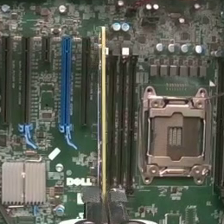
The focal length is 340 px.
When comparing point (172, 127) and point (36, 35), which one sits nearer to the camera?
point (36, 35)

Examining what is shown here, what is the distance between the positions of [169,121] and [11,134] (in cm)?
16.5

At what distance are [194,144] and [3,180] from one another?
0.659 ft

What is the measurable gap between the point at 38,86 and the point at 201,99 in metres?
0.171

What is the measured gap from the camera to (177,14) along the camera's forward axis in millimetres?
356

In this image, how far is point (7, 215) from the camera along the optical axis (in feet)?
1.144

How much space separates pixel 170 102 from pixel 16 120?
16.3 cm

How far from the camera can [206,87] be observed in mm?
368

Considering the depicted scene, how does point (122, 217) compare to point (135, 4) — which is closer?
point (122, 217)

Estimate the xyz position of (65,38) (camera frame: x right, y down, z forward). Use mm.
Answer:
(-47, -74, 339)

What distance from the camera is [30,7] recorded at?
1.114 feet

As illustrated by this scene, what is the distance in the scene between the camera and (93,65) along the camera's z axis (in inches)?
13.86

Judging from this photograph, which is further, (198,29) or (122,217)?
(198,29)

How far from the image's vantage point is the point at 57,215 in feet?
1.195

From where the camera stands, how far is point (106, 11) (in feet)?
1.143

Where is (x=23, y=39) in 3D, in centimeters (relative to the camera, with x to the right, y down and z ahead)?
(-8.9, -7.3, 33.3)

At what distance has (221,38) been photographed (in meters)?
0.364
